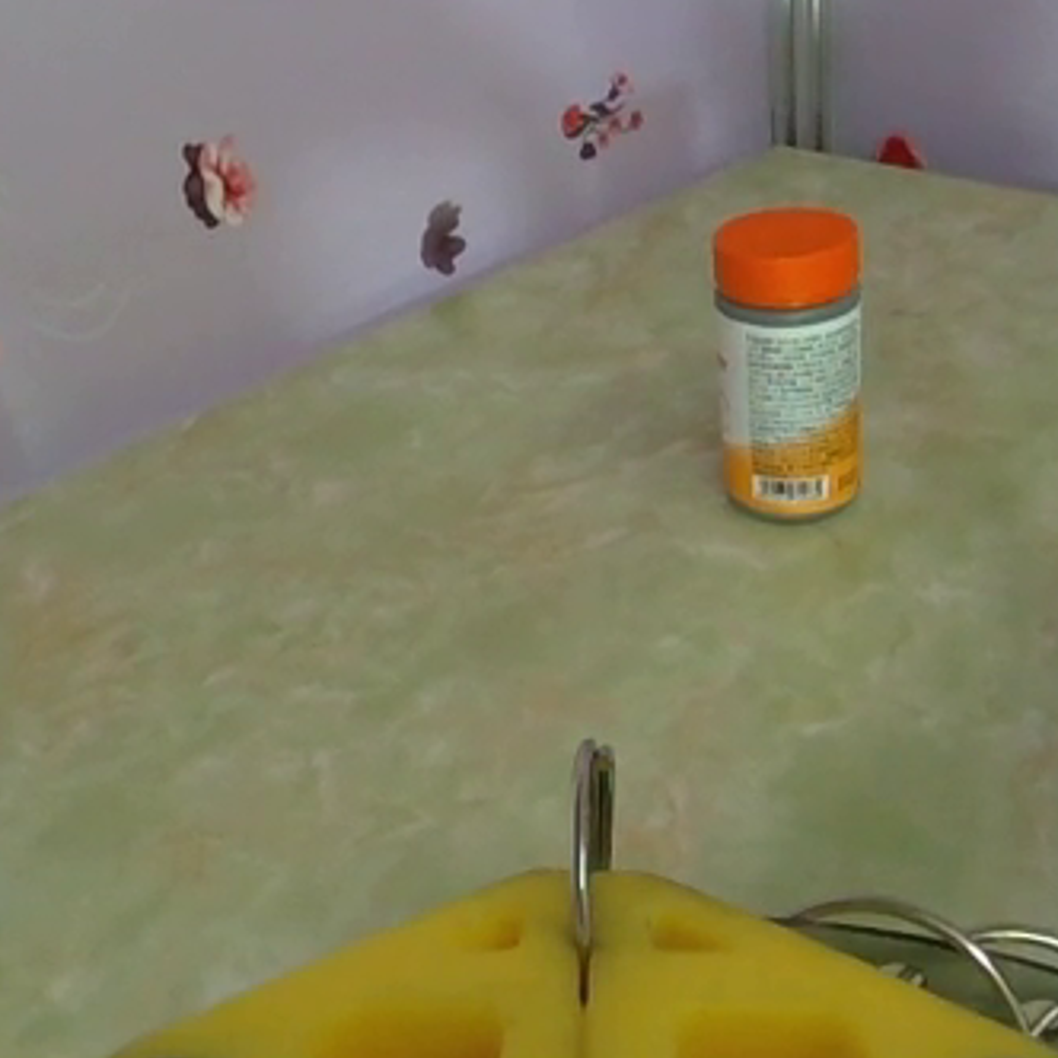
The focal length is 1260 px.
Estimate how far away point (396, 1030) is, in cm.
7.1
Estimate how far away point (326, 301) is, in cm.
68.2
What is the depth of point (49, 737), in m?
0.422
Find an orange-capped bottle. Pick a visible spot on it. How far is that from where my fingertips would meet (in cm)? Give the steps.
Where the fingertips would meet: at (585, 859), depth: about 9.5 cm
Orange-capped bottle: at (785, 262), depth: about 42.6 cm
Ahead = object depth - fingertip depth = 42.6 - 9.5 = 33.1 cm
Right of the fingertips: about 7.2 cm
Down from the fingertips: about -9.9 cm
Distance = sqrt(ahead^2 + right^2 + down^2) = sqrt(33.1^2 + 7.2^2 + (-9.9)^2) = 35.3 cm
